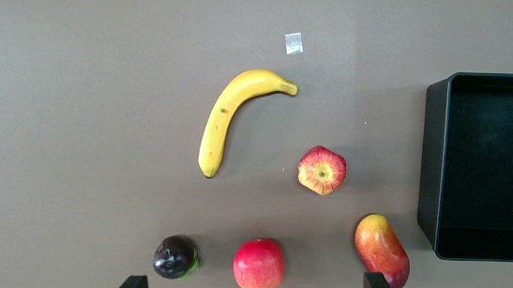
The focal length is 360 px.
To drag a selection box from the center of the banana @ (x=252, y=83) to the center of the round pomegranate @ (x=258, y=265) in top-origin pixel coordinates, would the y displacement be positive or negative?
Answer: positive
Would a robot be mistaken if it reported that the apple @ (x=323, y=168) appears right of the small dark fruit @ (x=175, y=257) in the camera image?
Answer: no
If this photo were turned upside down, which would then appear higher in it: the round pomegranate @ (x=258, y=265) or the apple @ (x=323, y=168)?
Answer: the round pomegranate
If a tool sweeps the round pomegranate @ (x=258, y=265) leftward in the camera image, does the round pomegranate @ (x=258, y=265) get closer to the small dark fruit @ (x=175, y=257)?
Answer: yes
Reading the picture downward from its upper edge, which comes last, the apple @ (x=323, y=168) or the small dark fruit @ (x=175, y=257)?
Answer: the small dark fruit
